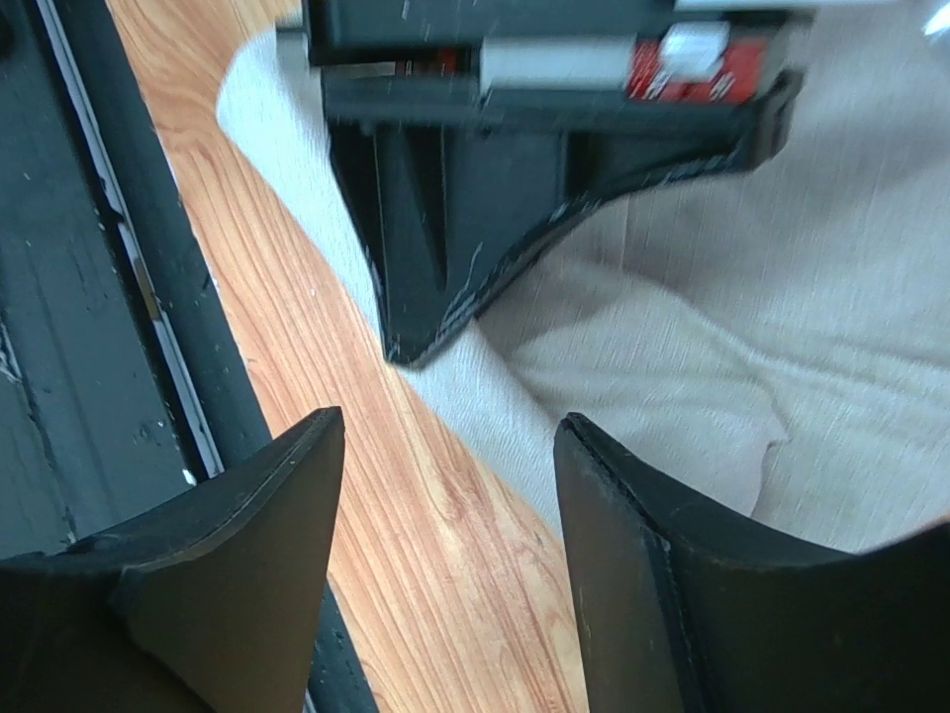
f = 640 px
Right or left: which way to slide the gripper toward the fabric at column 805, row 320?

right

How far ahead of the fingertips is the fabric, measured along the gripper's pointing direction, in cm? Leave out the unit.

4.8

